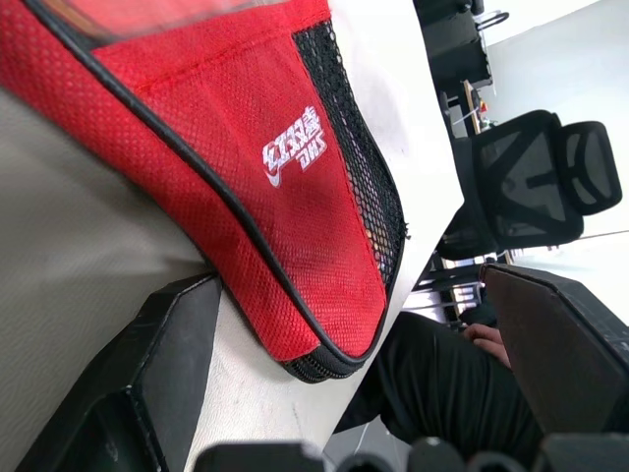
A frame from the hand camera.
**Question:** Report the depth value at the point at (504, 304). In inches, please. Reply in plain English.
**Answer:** I'd say 3.7 inches.

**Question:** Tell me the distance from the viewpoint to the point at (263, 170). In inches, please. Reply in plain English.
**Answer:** Maybe 4.1 inches.

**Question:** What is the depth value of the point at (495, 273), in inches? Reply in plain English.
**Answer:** The depth is 3.9 inches.

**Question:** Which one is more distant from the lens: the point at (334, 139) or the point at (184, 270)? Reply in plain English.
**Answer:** Probably the point at (334, 139).

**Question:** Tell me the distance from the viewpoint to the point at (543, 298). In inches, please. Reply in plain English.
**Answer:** It's about 3.0 inches away.

